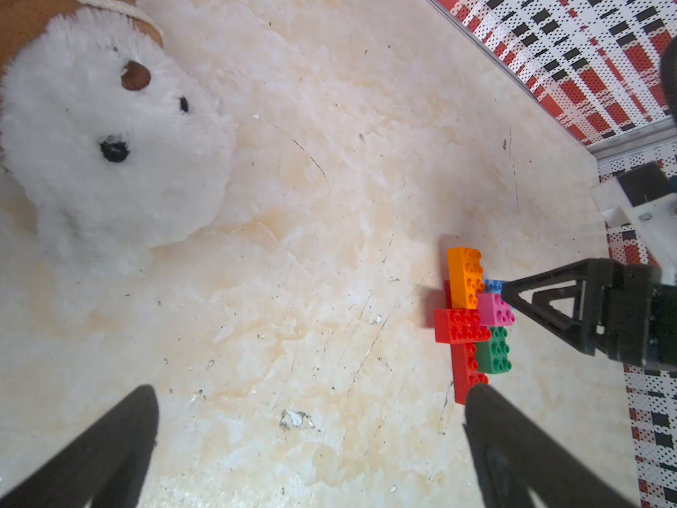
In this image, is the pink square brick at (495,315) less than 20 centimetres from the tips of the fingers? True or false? False
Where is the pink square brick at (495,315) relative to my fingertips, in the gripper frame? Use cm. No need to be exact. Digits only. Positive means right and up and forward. +19, -14, +19
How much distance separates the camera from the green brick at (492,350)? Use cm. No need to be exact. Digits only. 34
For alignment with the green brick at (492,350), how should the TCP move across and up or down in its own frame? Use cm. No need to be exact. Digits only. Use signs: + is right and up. +19, -18
